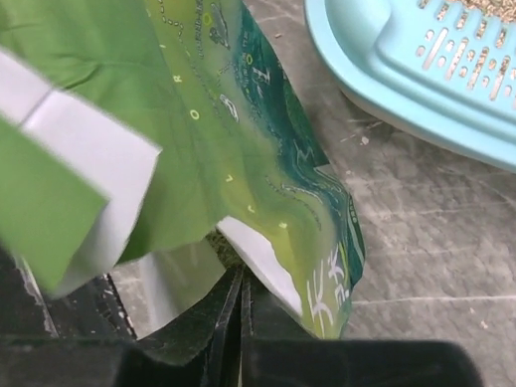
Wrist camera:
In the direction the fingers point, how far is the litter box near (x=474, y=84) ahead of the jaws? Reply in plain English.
Only counting the approach direction, the litter box near (x=474, y=84) is forward of the fingertip plane by 13.5 cm.
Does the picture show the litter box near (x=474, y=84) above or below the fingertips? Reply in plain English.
The litter box near (x=474, y=84) appears above the fingertips in the picture.
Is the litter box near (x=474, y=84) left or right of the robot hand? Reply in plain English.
Horizontally, the litter box near (x=474, y=84) is offset from the gripper to the right.
